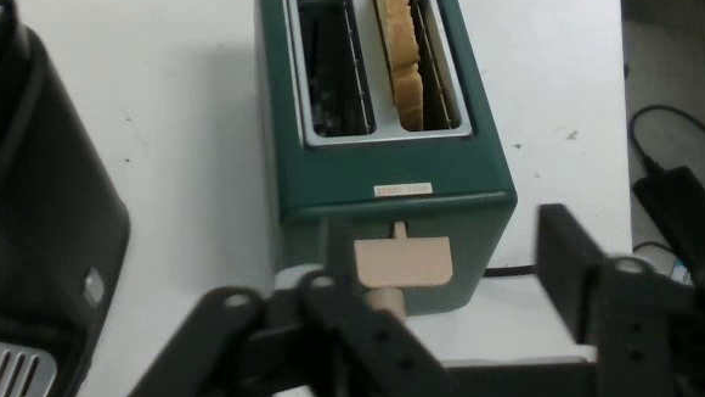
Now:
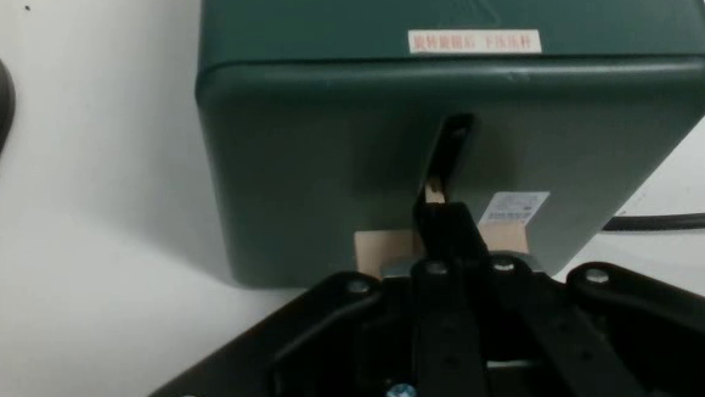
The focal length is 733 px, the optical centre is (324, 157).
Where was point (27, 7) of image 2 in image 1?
[127, 160]
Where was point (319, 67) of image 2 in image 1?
[335, 205]
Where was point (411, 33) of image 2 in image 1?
[375, 187]
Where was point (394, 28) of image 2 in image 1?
[367, 185]
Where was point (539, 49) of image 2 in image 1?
[431, 191]
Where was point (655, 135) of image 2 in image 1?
[491, 225]
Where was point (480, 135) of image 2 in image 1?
[410, 230]
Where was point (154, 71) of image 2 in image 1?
[213, 196]
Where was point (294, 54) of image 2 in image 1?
[324, 200]
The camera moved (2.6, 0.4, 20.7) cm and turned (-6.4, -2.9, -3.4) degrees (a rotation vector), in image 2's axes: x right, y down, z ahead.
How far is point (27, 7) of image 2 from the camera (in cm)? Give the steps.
In image 1: (127, 160)
Lens distortion: small
With the camera's turn undone = (127, 160) rotated by (6.4, 2.9, 3.4) degrees = (168, 68)
Shift in x = 168 - 27 = 141 px
Pixels from centre = 168 - 324 = -156 px
Depth = (focal length * move right - pixels from centre * move ahead) / shift = (733 * 2.6 - (-156) * 20.7) / 141 = (1905.8 - (-3229.2)) / 141 = 5135 / 141 = 36.4 cm
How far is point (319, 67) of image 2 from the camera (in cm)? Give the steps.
In image 1: (335, 205)
Lens distortion: small
With the camera's turn undone = (335, 205) rotated by (6.4, 2.9, 3.4) degrees = (372, 125)
Shift in y = 125 - 67 = 58 px
Pixels from centre = 125 - 157 = -32 px
Depth = (focal length * move down - pixels from centre * move ahead) / shift = (733 * 0.4 - (-32) * 20.7) / 58 = (293.2 - (-662.4)) / 58 = 955.6 / 58 = 16.5 cm
